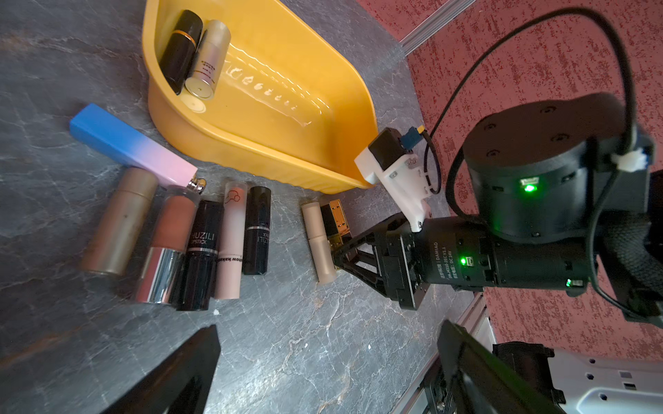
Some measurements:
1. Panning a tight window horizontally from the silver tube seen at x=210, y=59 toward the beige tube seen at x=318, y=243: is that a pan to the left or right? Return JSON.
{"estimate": "right"}
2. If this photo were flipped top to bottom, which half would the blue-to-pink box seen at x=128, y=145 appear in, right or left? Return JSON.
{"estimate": "left"}
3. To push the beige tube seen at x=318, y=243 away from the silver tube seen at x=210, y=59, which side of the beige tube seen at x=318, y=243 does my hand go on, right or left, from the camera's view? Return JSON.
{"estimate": "left"}
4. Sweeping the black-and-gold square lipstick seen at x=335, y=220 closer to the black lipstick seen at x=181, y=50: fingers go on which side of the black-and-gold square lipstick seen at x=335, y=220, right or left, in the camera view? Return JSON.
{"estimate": "right"}
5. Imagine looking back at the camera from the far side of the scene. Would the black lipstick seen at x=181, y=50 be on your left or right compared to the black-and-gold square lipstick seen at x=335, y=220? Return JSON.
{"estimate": "right"}
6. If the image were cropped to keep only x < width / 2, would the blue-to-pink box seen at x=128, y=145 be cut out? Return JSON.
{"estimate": "no"}
